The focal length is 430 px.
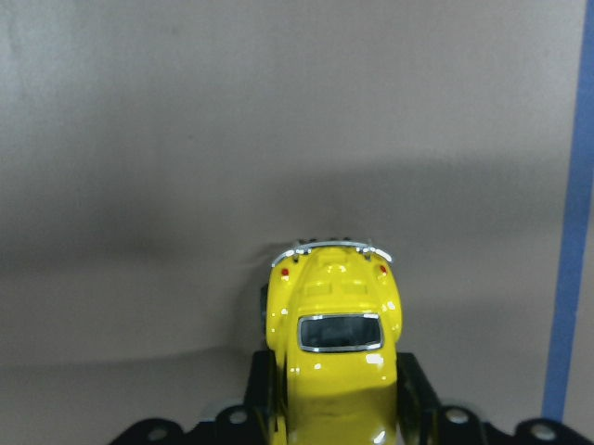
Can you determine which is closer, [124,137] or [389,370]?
[389,370]

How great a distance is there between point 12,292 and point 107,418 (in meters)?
0.062

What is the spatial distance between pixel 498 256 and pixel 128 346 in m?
0.148

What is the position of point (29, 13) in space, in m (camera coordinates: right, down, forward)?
(-0.087, -0.068, 0.138)

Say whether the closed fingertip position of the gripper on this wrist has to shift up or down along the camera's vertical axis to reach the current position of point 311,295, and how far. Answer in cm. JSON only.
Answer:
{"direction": "up", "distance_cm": 3.5}

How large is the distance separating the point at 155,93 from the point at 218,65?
0.023m

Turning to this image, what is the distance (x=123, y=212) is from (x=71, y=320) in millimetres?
47

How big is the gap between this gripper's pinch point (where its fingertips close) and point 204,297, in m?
0.057

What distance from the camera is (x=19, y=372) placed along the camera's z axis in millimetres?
167

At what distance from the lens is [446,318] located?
0.172 meters

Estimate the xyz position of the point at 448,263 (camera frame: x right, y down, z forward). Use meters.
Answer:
(0.058, 0.015, 0.167)

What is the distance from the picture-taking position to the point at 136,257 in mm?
159

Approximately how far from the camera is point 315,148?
15.3 centimetres

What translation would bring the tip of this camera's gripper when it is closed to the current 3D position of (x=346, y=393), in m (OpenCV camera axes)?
(0.001, -0.008, -0.034)

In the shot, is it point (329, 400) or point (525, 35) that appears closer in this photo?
point (329, 400)

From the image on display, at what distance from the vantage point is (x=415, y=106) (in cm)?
15.2

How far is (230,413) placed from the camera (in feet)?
0.365

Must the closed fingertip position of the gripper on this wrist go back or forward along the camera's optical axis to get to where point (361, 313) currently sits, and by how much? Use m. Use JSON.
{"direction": "back", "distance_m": 0.029}

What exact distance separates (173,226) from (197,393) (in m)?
0.070

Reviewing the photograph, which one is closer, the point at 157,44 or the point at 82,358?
the point at 157,44

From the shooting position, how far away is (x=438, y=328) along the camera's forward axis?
0.173m

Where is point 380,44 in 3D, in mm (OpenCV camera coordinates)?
(28, -61, 146)

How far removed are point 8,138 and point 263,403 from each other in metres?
0.122

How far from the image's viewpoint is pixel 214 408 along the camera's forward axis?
17.3cm

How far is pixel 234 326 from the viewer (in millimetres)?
167
